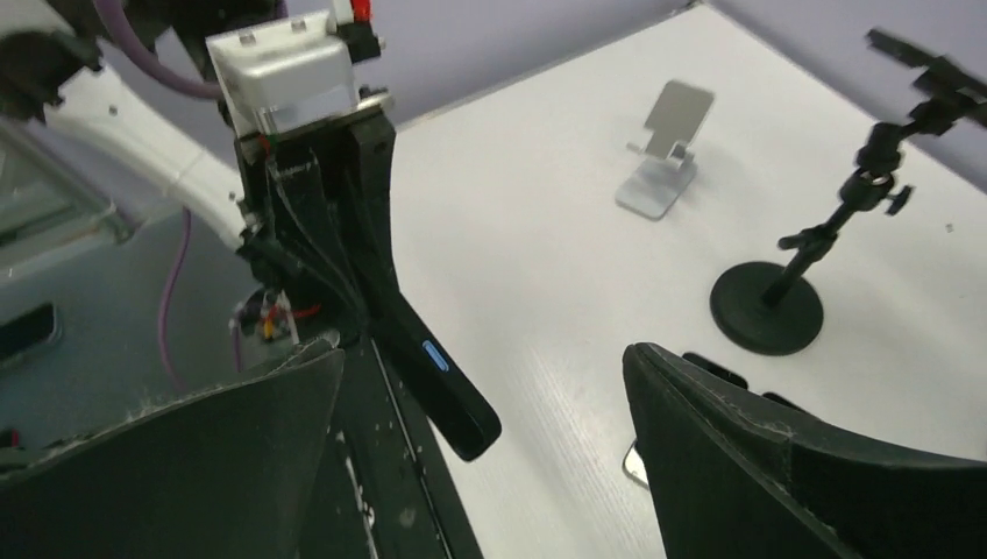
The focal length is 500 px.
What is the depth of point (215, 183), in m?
0.50
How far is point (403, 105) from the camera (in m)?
0.84
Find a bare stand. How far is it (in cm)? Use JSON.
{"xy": [766, 305], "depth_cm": 53.4}
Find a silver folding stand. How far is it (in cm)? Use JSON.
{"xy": [655, 185], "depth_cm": 65.5}
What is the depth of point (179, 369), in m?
0.62
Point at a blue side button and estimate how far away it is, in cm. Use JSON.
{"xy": [430, 348], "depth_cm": 26.5}
